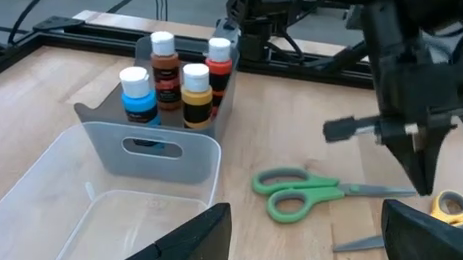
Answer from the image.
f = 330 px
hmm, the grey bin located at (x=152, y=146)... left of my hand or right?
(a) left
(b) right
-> (a)
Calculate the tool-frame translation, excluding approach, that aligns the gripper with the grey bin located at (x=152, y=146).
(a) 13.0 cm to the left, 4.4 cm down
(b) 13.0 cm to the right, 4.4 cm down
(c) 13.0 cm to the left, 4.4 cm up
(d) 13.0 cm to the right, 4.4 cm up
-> (a)
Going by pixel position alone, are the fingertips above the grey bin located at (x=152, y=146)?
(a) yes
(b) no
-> (b)
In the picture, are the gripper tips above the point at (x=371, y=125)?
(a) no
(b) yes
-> (a)
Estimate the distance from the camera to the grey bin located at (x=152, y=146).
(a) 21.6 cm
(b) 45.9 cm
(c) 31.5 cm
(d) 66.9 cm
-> (c)
